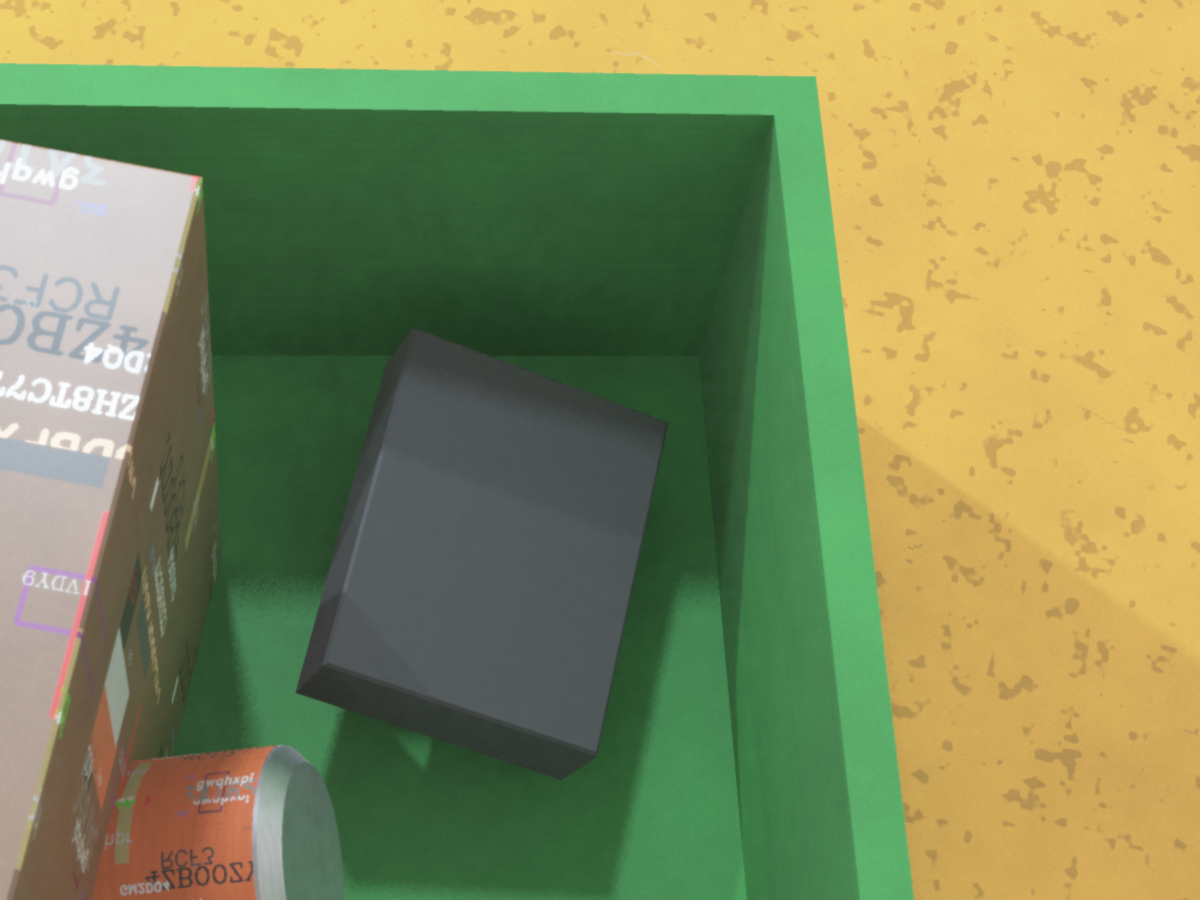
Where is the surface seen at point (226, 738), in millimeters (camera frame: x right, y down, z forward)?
(-92, 71, 616)

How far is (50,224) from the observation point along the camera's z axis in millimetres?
469

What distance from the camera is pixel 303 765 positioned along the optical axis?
532mm

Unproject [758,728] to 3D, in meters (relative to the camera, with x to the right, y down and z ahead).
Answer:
(0.038, 0.067, 0.597)

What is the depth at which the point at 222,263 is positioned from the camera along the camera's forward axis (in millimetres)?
620

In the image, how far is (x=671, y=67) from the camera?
725 millimetres

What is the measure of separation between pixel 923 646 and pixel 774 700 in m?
0.09

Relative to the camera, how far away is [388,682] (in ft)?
1.88

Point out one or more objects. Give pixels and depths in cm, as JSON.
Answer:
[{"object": "box", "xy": [486, 558], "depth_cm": 59.3}]

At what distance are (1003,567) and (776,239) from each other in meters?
0.14

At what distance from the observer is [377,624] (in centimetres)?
57.6

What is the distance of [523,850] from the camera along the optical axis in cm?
61.2

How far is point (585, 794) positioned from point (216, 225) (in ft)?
0.55

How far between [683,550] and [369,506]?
0.10m

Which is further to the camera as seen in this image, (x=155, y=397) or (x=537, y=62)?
(x=537, y=62)

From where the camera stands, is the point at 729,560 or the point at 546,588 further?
the point at 729,560

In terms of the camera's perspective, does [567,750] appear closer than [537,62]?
Yes

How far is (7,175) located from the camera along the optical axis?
472 millimetres
